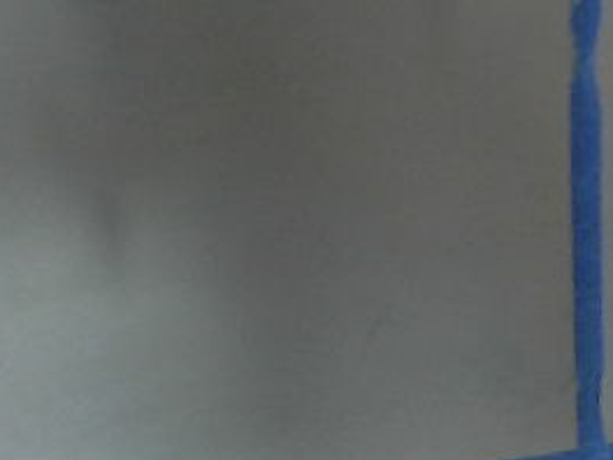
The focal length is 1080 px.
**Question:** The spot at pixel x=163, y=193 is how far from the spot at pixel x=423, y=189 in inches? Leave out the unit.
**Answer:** 3.1

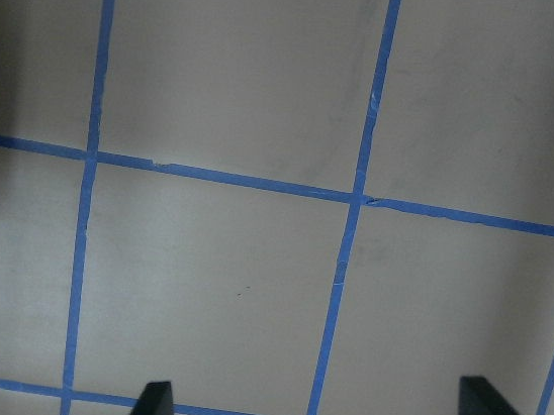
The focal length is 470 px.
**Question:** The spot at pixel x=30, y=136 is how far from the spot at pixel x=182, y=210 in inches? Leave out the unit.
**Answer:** 5.9

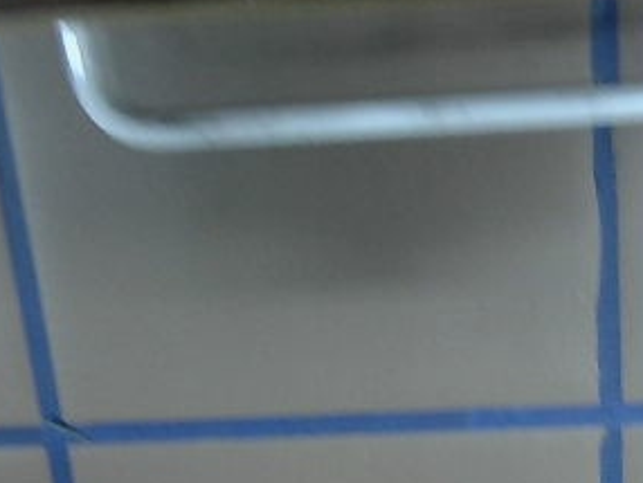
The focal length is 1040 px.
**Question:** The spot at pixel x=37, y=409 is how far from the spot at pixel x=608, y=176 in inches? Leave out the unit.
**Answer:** 10.4

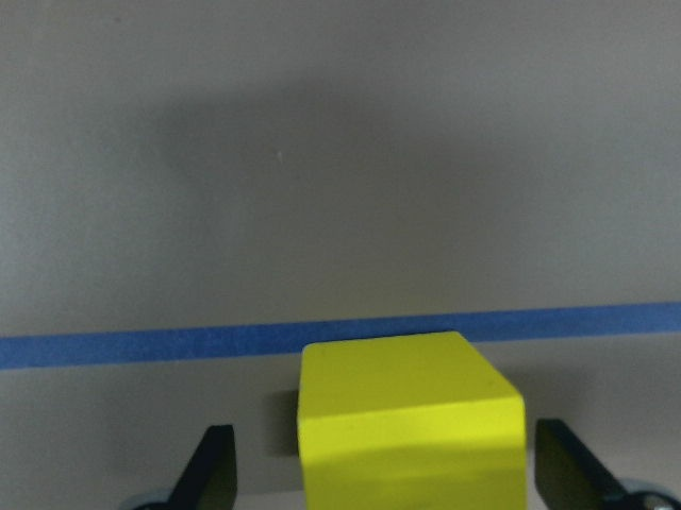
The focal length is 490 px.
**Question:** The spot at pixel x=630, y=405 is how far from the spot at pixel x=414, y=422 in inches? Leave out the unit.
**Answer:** 4.0

